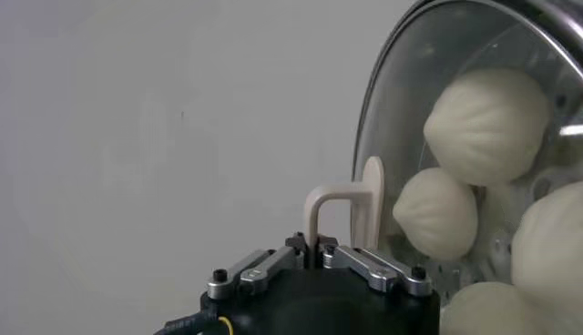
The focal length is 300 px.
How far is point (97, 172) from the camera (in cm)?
46.9
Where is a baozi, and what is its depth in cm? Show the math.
Location: (486, 122)
Endpoints: (460, 179), (515, 70)
Size in the image = √((515 - 460)² + (179 - 70)²) = 122 px
Real size ≈ 7.1 cm
Depth = focal length · real size / size in the image = 300 · 7.1 / 122 = 17.5 cm
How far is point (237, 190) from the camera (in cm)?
47.0
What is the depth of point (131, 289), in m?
0.468
